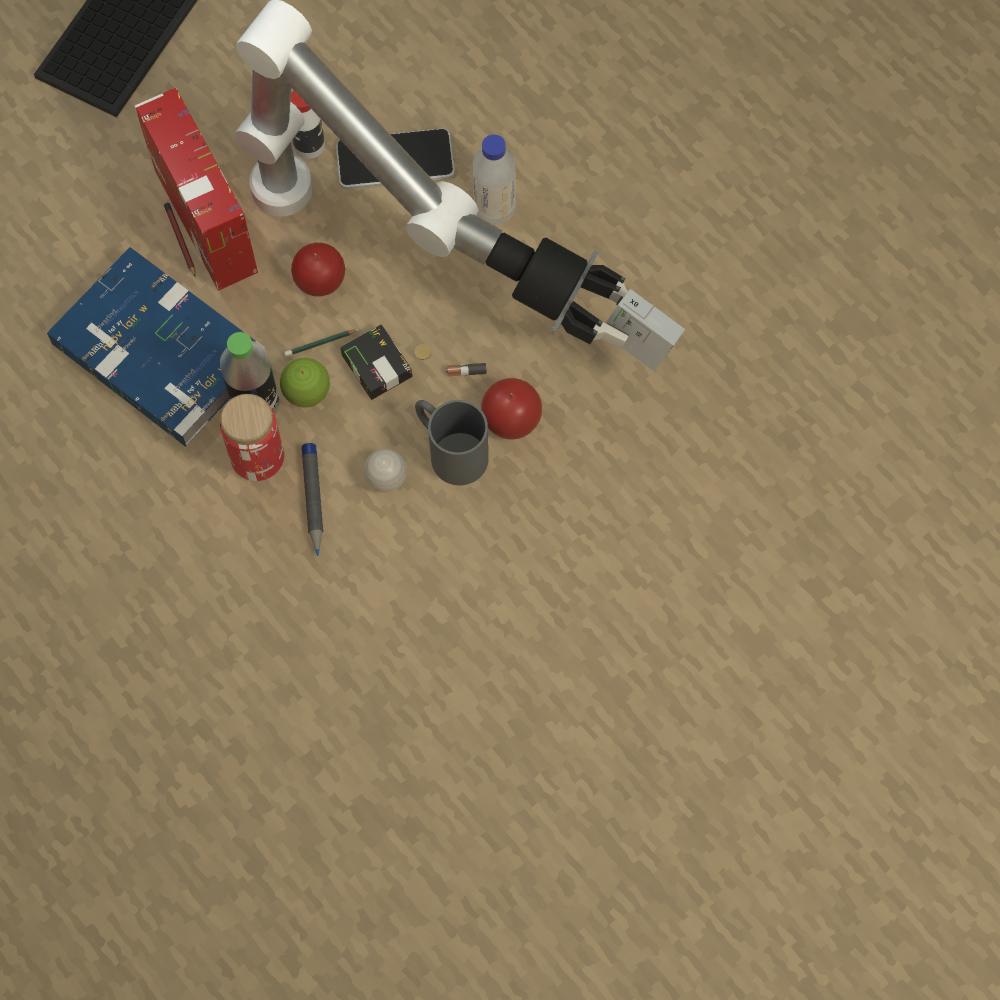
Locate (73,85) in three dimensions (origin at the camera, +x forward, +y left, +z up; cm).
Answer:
(292.2, 57.6, 55.9)

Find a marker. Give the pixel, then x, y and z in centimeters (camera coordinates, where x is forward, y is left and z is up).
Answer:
(312, 494), at (270.1, 23.4, 0.7)

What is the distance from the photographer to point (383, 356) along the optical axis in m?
2.761

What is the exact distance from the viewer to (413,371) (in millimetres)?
2781

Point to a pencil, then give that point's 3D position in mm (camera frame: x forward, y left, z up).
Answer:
[179, 238], at (2844, 421, 344)

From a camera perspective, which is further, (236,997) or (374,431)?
(374,431)

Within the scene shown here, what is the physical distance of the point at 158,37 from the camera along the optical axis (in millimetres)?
2947

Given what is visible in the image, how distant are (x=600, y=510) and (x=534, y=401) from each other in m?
0.160

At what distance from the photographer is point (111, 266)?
280.2cm

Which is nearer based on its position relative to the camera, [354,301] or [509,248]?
[509,248]

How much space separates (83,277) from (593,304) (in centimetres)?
66.8

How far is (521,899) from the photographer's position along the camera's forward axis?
2.535m

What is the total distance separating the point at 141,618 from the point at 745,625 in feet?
2.435

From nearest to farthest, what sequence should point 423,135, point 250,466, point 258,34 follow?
point 258,34 → point 250,466 → point 423,135

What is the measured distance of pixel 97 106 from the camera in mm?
2918

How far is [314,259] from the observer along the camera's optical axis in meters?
2.768

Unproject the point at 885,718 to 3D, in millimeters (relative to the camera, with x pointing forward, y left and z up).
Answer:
(2612, -465, -264)

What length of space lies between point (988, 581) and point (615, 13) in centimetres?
93.8

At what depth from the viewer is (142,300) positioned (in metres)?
2.784
